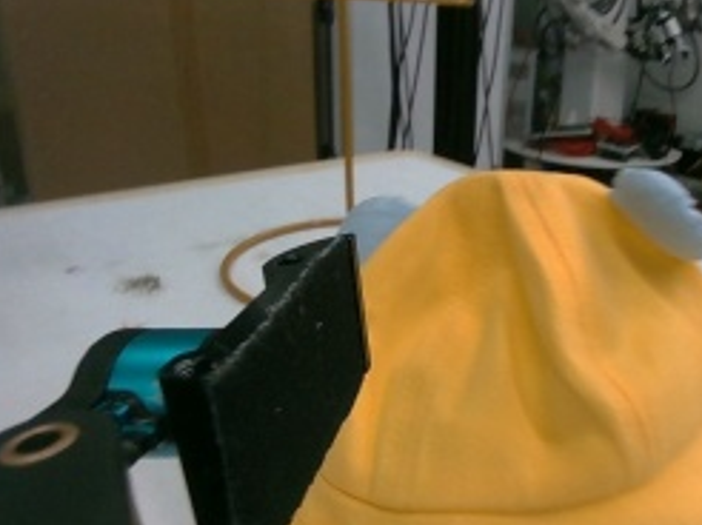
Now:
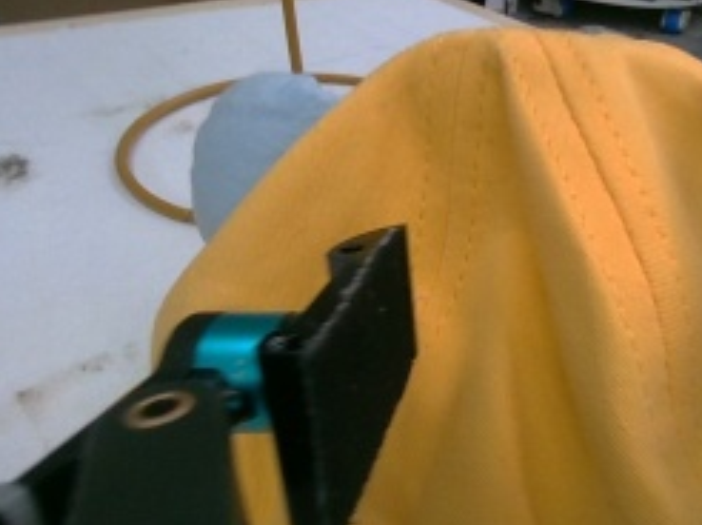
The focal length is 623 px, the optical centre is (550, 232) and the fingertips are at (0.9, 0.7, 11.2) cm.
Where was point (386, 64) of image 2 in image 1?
[440, 190]
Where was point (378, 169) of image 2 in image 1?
[436, 242]
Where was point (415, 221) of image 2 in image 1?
[455, 268]
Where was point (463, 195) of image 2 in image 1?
[481, 253]
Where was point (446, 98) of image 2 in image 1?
[472, 204]
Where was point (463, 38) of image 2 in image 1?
[479, 176]
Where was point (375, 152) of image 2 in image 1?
[434, 233]
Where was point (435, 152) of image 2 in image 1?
[466, 231]
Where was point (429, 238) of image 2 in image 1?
[463, 277]
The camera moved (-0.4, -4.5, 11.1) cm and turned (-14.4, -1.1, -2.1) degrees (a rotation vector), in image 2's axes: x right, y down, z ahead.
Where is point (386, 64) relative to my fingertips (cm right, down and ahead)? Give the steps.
Same point in image 1: (440, 190)
Lens distortion: small
Without the rotation = (440, 190) rotated by (14.4, 1.1, 2.1) degrees = (452, 23)
Shift in x = 452 − 386 = 66 px
Pixels from centre = 452 − 550 = -98 px
Depth = (focal length × move right − pixels from centre × move ahead) ÷ shift = (623 × (-0.4) − (-98) × 11.1) ÷ 66 = (-249.2 − (-1087.8)) ÷ 66 = 838.6 ÷ 66 = 12.7 cm
Right of the camera = (x − centre x) × depth ÷ focal length = (386 − 550) × 12.7 ÷ 623 = -3.3 cm
Down from the camera = (y − centre y) × depth ÷ focal length = (64 − 232) × 12.7 ÷ 623 = -3.4 cm
Offset = (right, down, depth) − fingertips = (-3.3, -3.4, 12.7) − (0.9, 0.7, 11.2) = (-4.2, -4.1, 1.5) cm
Between the fingers? no
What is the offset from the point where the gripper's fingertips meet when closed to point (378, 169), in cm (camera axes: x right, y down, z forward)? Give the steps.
Same point in image 1: (436, 242)
Lens distortion: small
Without the rotation = (436, 242) rotated by (14.4, 1.1, 2.1) degrees = (448, 79)
Shift in y = 79 − 169 = -90 px
Pixels from centre = 79 − 232 = -153 px
Depth = (focal length × move down − pixels from centre × move ahead) ÷ shift = (623 × (-4.5) − (-153) × 11.1) ÷ (-90) = (-2803.5 − (-1698.3)) ÷ (-90) = -1105.2 ÷ (-90) = 12.3 cm
Right of the camera = (x − centre x) × depth ÷ focal length = (378 − 550) × 12.3 ÷ 623 = -3.4 cm
Down from the camera = (y − centre y) × depth ÷ focal length = (169 − 232) × 12.3 ÷ 623 = -1.2 cm
Offset = (right, down, depth) − fingertips = (-3.4, -1.2, 12.3) − (0.9, 0.7, 11.2) = (-4.3, -1.9, 1.1) cm
Between the fingers? no
